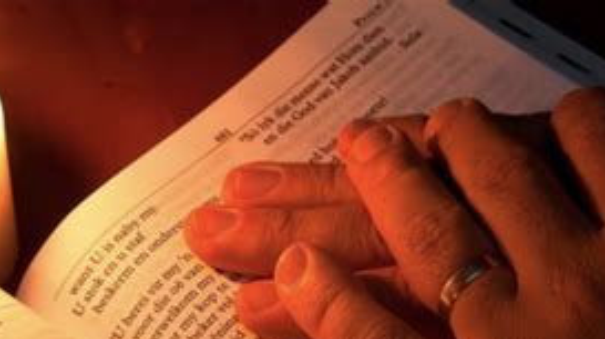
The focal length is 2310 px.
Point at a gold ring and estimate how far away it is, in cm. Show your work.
Pixel: (466, 280)
Opposite edges: (439, 313), (493, 253)
Span in pixels = sqrt((493 - 439)^2 + (313 - 253)^2) = 81 px
True span ≈ 2.3 cm
Distance from the camera = focal length * true span / span in pixels = 2310 * 2.3 / 81 = 65.6 cm
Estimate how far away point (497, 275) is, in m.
0.665
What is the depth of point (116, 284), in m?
0.707
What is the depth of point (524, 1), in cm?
84.5
